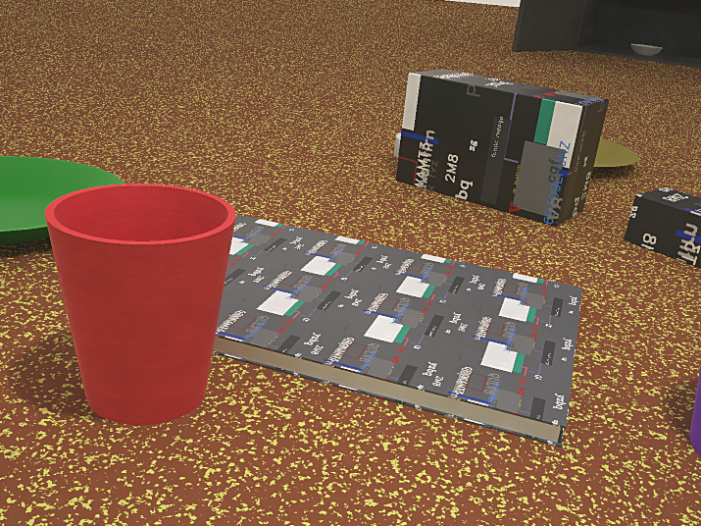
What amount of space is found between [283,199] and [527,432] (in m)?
0.324

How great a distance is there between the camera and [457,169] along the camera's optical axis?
61.8 cm

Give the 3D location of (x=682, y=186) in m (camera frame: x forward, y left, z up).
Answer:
(0.743, -0.344, 0.079)

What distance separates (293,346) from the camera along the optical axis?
13.32 inches

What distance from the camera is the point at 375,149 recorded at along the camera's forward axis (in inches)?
30.04

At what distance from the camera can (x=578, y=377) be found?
0.359m

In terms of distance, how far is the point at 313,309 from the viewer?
37.6 cm

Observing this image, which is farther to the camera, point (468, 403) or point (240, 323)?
point (240, 323)

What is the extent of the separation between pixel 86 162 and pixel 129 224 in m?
0.341

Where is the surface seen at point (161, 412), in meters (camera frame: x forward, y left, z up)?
(0.290, 0.076, -0.060)

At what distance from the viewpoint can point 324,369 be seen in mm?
330

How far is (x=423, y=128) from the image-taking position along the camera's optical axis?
0.628 metres

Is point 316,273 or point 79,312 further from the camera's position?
point 316,273

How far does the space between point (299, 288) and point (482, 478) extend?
6.32 inches

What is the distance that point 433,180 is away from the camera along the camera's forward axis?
63.5cm

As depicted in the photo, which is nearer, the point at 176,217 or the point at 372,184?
the point at 176,217

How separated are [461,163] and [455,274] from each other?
0.656 feet
